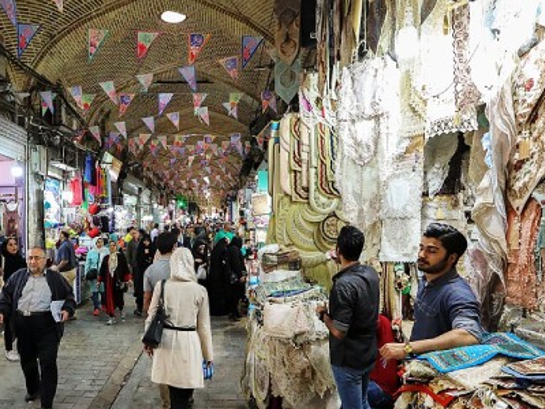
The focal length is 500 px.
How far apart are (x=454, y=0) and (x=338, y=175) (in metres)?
2.08

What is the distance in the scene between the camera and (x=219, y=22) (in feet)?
36.6

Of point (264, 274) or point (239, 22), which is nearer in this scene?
point (264, 274)

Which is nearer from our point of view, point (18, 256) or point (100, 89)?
point (18, 256)

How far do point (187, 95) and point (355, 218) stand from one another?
1338cm

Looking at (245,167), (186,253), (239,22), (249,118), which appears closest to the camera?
(186,253)

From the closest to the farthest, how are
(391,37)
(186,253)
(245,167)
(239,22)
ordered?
(186,253), (391,37), (239,22), (245,167)

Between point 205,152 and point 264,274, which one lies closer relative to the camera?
point 264,274

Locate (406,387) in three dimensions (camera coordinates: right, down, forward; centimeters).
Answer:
(56, 80, 228)

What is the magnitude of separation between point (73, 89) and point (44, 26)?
222 cm

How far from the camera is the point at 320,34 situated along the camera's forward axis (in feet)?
20.5

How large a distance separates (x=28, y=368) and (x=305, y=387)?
9.00 ft

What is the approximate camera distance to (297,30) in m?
7.06

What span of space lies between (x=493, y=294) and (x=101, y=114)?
15.2 meters

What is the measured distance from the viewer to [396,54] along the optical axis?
15.1ft

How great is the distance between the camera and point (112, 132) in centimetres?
1844

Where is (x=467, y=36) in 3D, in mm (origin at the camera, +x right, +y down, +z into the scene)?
(1303, -1155, 3907)

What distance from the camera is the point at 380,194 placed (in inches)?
186

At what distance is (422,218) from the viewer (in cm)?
458

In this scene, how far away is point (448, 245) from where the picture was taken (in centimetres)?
282

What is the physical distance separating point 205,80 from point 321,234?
1098 cm

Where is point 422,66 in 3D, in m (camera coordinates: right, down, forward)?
(1.12, -1.07, 4.31)

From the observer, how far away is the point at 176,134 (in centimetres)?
2067
